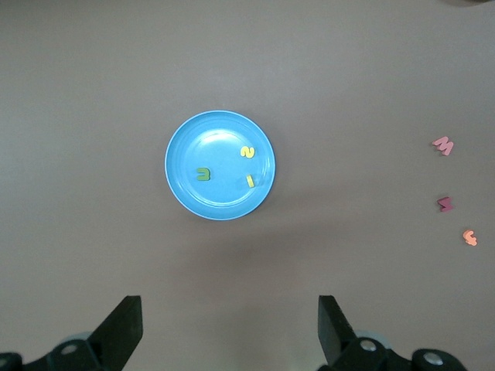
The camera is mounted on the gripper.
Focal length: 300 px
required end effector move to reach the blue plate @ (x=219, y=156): 47mm to the left / 87mm up / 397mm forward
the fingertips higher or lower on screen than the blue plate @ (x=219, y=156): lower
